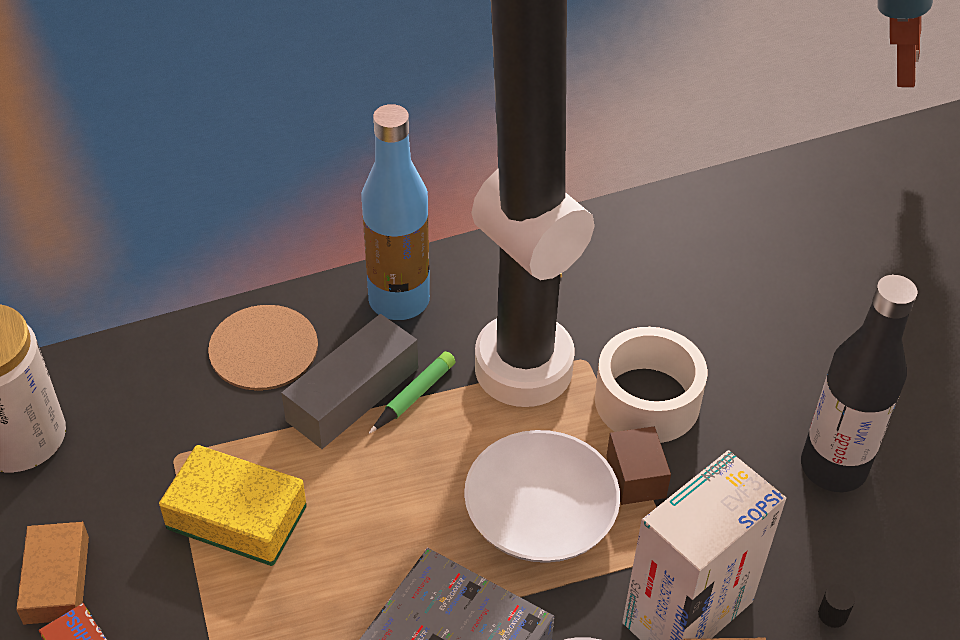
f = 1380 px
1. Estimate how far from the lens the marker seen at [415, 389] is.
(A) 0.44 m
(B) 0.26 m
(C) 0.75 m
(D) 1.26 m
D
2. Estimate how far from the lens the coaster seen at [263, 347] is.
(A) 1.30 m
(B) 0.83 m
A
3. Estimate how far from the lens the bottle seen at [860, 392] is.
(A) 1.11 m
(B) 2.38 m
A
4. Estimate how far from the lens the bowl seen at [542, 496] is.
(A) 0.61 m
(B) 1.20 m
B
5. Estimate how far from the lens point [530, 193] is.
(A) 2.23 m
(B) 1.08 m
B
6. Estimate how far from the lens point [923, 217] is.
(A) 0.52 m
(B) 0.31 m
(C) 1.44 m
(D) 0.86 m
C
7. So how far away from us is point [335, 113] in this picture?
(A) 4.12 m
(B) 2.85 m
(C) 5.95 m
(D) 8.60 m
B
